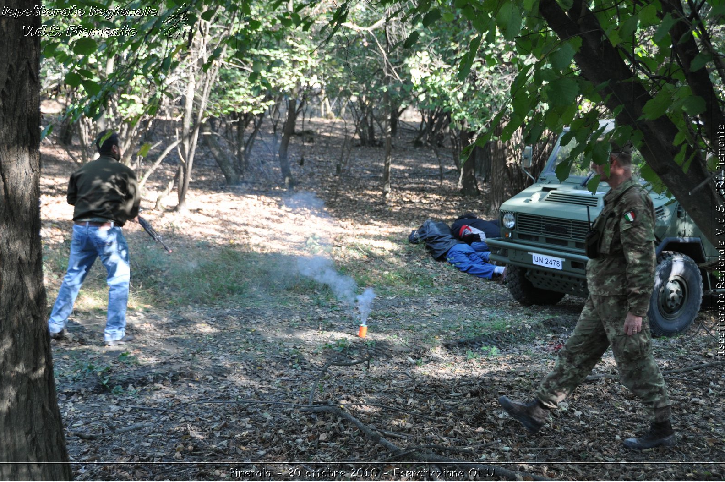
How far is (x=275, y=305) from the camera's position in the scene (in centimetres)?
781

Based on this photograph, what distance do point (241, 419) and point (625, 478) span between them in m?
2.47

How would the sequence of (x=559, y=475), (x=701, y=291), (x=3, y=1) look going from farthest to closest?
(x=701, y=291) > (x=559, y=475) > (x=3, y=1)

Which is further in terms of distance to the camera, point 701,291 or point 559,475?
point 701,291

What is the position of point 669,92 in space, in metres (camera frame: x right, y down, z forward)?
(1.35, -0.65, 2.62)

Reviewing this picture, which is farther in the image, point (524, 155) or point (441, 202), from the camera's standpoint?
point (441, 202)

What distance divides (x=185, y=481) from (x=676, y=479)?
2.74 meters

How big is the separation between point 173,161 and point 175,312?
44.5ft

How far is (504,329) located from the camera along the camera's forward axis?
6.68 m

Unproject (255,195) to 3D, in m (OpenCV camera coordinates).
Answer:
(-2.80, -1.19, 15.66)

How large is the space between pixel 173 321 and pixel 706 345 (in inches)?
226

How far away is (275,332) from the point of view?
21.7 ft

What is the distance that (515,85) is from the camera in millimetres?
2763

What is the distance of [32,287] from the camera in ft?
8.26

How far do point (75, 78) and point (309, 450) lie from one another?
272 centimetres

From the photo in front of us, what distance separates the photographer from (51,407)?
8.49 feet

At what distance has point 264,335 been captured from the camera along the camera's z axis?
6473 mm

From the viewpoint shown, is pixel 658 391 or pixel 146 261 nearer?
pixel 658 391

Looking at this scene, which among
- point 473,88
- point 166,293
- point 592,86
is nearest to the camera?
point 592,86

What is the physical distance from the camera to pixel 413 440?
3.77 m

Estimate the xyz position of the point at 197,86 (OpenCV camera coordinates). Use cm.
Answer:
(-312, -291, 1133)

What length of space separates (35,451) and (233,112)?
52.9 feet

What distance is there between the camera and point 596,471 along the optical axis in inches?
136
